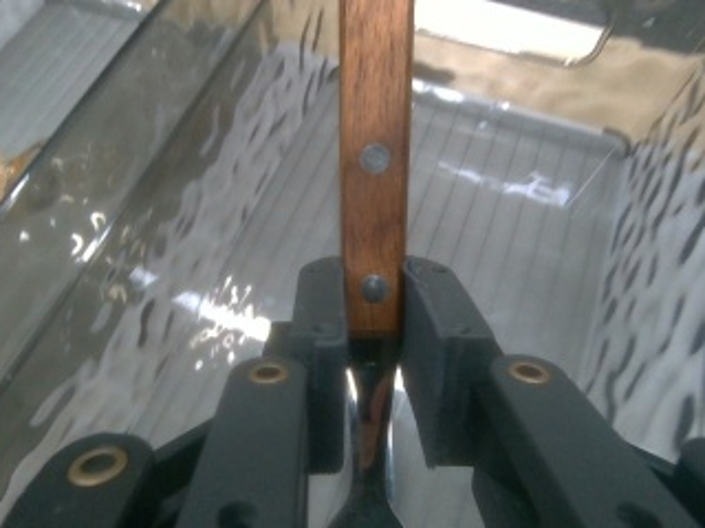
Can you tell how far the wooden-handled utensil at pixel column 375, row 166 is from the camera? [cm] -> Approximately 8.4 cm
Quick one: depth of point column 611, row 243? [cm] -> Approximately 20.6 cm
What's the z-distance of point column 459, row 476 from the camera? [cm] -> Approximately 17.1 cm
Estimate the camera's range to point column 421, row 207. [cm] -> Approximately 21.6 cm
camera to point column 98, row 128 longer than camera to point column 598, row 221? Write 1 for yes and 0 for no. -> 0
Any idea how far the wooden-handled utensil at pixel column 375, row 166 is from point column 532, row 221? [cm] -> Approximately 15.0 cm
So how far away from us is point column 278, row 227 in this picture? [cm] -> Approximately 21.2 cm
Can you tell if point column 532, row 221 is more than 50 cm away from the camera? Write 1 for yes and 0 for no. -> 0
